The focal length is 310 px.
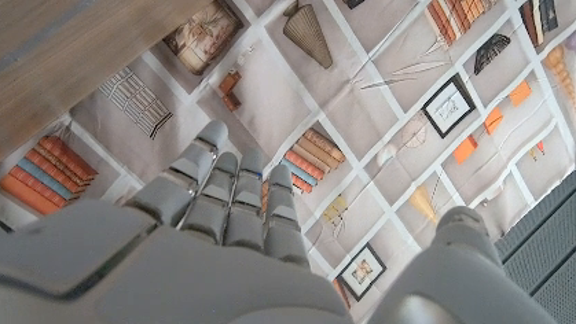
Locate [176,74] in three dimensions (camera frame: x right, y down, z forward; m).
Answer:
(-0.208, -0.150, 0.579)

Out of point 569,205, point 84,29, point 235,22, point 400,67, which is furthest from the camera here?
point 569,205

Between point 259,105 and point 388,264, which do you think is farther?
point 388,264

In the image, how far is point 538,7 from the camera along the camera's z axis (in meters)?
0.74

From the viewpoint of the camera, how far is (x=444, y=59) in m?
0.71

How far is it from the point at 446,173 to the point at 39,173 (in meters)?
0.86

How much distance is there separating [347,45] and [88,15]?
1.549 ft

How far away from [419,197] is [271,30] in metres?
0.50

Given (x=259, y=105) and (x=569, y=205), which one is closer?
(x=259, y=105)

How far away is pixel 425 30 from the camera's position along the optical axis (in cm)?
68.6

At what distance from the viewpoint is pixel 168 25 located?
20.54 inches

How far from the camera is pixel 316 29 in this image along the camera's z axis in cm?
63.5

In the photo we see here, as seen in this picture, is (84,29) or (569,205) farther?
(569,205)

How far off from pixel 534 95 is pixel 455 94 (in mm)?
226

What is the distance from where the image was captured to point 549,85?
0.78m

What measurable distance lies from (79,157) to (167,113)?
6.85 inches

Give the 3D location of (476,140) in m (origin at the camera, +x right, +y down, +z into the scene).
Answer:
(0.465, -0.047, 0.757)

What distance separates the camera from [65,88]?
0.45 metres

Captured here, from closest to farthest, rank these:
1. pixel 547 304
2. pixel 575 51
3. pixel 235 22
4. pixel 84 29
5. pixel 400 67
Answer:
1. pixel 84 29
2. pixel 235 22
3. pixel 400 67
4. pixel 575 51
5. pixel 547 304

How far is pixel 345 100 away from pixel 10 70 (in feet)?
1.78

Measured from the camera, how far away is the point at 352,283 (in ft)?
2.43

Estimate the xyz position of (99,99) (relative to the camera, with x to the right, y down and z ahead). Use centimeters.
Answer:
(-33.8, -10.3, 55.6)

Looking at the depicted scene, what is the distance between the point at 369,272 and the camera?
2.447 ft
